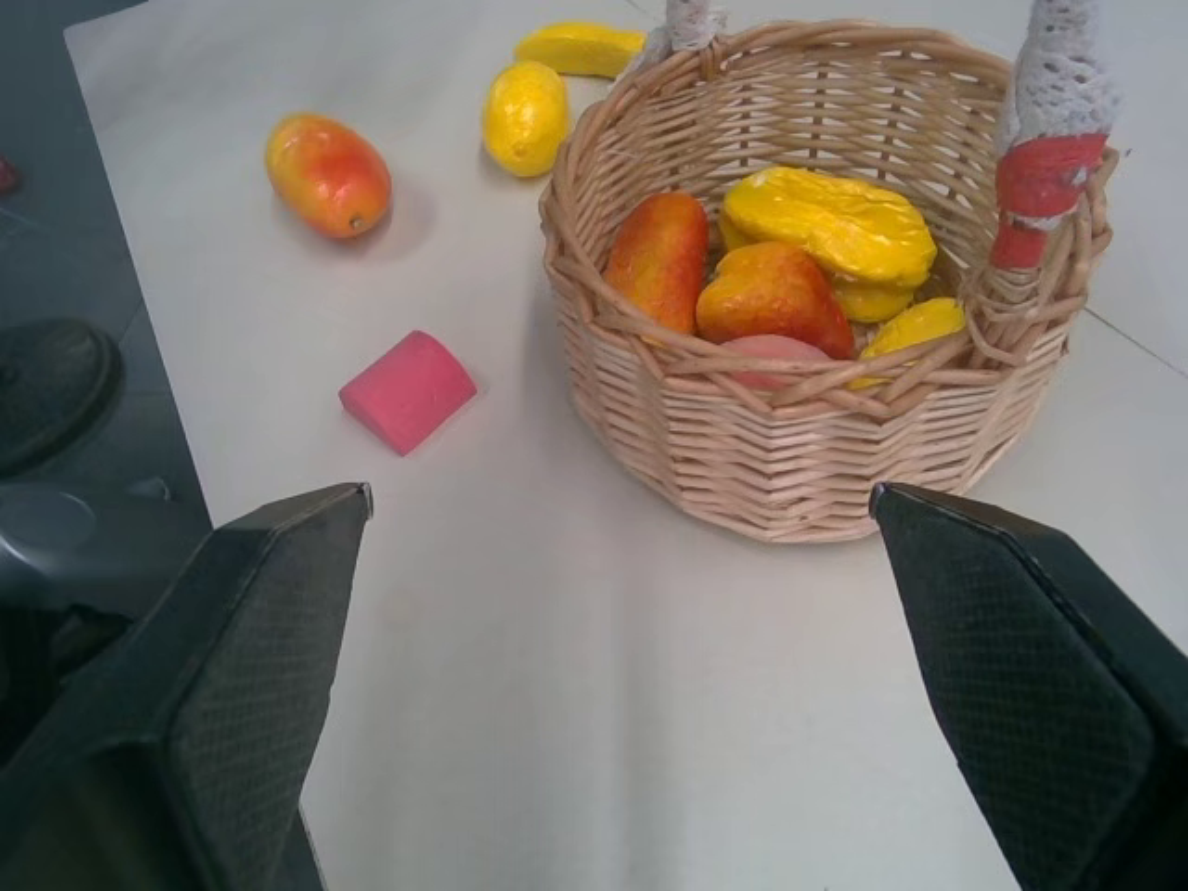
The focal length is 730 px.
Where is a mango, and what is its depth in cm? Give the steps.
Position in the image: (327, 171)
Edges: (277, 124), (376, 223)
Span in pixels = √((376 − 277)² + (223 − 124)²) = 140 px
Real span ≈ 7.9 cm
Depth = focal length × real span ÷ span in pixels = 730 × 7.9 ÷ 140 = 41.2 cm
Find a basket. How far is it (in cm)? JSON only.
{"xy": [888, 106], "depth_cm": 31.1}
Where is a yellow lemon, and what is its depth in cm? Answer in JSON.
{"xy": [576, 47], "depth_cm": 46.8}
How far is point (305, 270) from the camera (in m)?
0.42
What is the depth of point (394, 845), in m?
0.25
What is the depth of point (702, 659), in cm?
26.9
